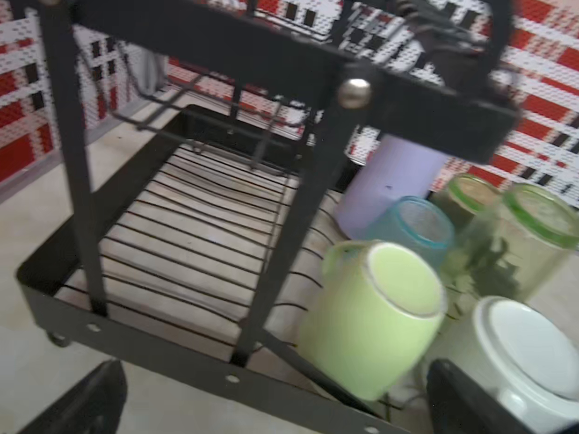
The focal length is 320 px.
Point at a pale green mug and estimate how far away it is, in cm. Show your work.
Position in the image: (368, 315)
Endpoints: (327, 375), (410, 250)
Size in pixels = √((410 - 327)² + (375 - 250)²) = 150 px
Real size ≈ 10.4 cm
Distance from the camera = focal length · real size / size in pixels = 320 · 10.4 / 150 = 22.2 cm
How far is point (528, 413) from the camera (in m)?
0.207
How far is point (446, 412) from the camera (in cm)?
8.4
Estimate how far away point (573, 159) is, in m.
0.524
